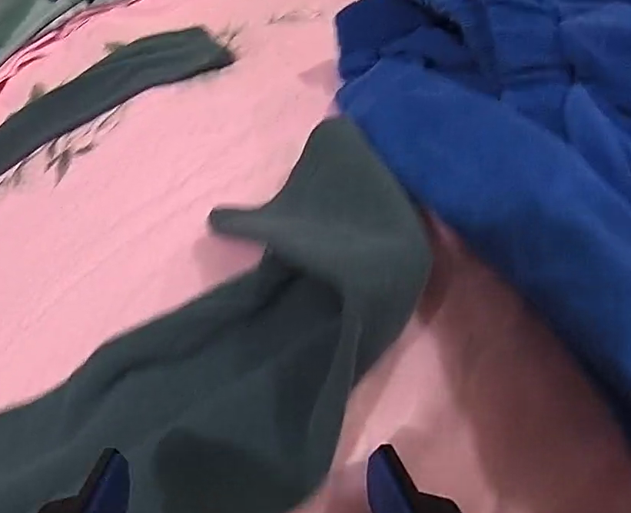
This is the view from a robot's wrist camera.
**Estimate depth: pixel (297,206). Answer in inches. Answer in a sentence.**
Judging by eye, pixel (297,206) is 7.1 inches from the camera.

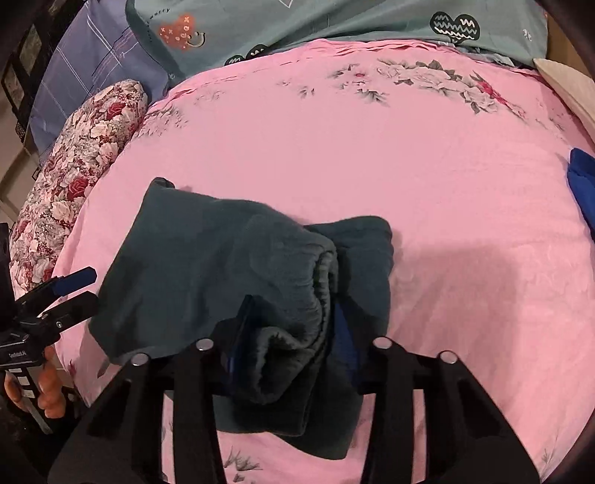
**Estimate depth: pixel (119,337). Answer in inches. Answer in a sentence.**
Judging by eye, pixel (119,337) is 5.5 inches from the camera.

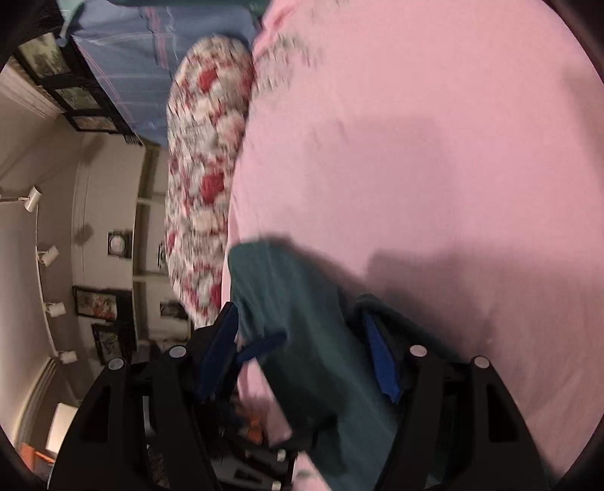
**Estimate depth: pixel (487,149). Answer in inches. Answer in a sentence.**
Judging by eye, pixel (487,149) is 2.9 inches from the camera.

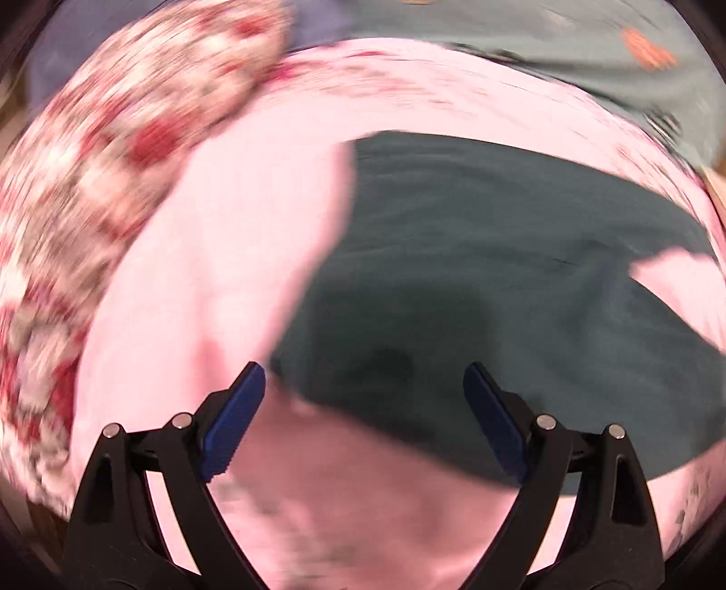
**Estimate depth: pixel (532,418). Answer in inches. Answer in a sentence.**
Judging by eye, pixel (532,418) is 2.8 inches from the camera.

